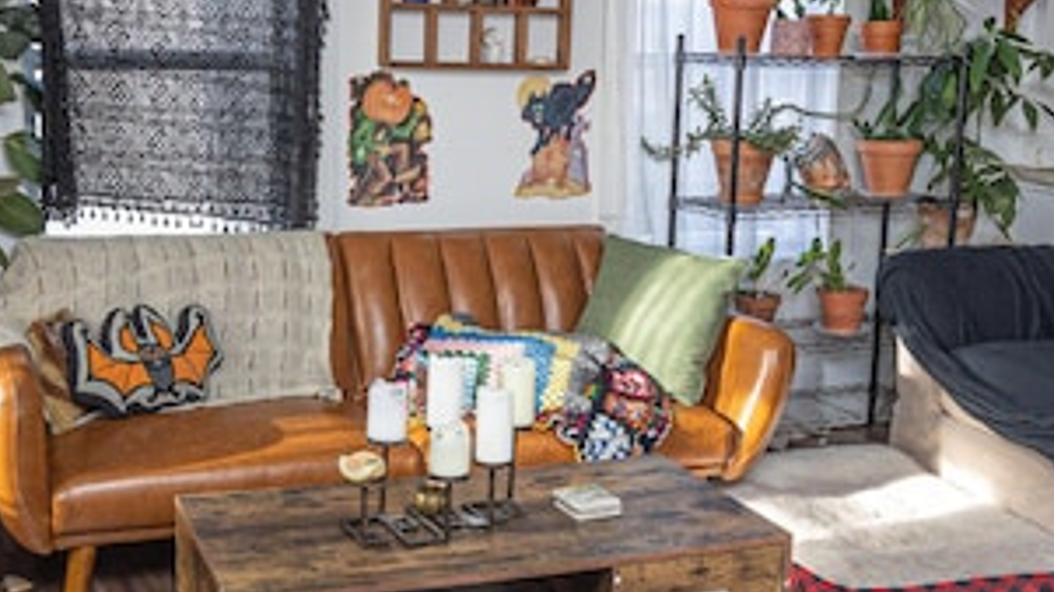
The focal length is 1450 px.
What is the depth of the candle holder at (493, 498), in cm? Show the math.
Opposite edges: (455, 513), (523, 513)
True span ≈ 13.7 cm
Span in the image = 523 - 455 = 68 px
Distance = focal length · true span / span in the image = 1450 · 13.7 / 68 = 292.1 cm
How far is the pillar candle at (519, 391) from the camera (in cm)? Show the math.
Opposite edges: (518, 353), (518, 430)
True span ≈ 19.0 cm
Span in the image = 430 - 353 = 77 px
Distance = focal length · true span / span in the image = 1450 · 19.0 / 77 = 357.8 cm
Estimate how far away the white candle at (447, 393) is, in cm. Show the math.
Opposite edges: (448, 355), (447, 425)
True span ≈ 13.5 cm
Span in the image = √((448 - 447)² + (425 - 355)²) = 70 px
Distance = focal length · true span / span in the image = 1450 · 13.5 / 70 = 279.6 cm
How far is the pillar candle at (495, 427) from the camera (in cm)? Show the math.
Opposite edges: (494, 384), (494, 469)
True span ≈ 16.7 cm
Span in the image = 469 - 384 = 85 px
Distance = focal length · true span / span in the image = 1450 · 16.7 / 85 = 284.9 cm
